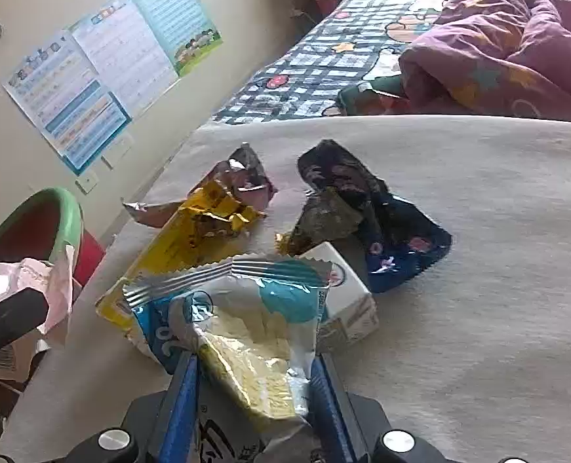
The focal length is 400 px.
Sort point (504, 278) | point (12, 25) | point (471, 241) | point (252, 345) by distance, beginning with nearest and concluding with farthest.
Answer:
1. point (252, 345)
2. point (504, 278)
3. point (471, 241)
4. point (12, 25)

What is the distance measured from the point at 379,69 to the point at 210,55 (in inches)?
51.90

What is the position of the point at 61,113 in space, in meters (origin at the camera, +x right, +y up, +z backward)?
(-0.961, 0.539, -1.521)

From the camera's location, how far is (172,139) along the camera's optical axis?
6.724ft

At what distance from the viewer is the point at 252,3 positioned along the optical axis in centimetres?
231.2

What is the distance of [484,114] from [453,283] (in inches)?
27.17

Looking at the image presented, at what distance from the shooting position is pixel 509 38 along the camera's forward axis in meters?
0.786

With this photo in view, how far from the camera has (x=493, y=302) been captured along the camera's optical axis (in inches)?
8.71

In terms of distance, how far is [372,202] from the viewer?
0.264 metres

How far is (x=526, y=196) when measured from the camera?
0.860ft

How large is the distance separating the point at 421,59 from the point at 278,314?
84.4 cm

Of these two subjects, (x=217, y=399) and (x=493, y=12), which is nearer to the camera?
(x=217, y=399)

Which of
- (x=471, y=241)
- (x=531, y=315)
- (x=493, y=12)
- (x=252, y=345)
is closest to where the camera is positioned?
(x=252, y=345)

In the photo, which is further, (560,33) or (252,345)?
(560,33)

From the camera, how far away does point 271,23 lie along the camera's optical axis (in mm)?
2487

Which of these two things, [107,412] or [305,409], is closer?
[305,409]

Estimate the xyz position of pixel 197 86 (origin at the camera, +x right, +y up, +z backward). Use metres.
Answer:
(-0.474, 0.818, -2.113)

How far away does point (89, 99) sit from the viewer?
161.7 cm

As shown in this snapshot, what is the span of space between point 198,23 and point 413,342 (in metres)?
2.250

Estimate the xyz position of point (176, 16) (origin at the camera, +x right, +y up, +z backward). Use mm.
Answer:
(-558, 1167, -1892)

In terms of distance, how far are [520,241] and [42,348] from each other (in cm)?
29.2

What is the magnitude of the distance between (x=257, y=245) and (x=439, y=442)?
0.659ft

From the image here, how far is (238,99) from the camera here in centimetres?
126.9
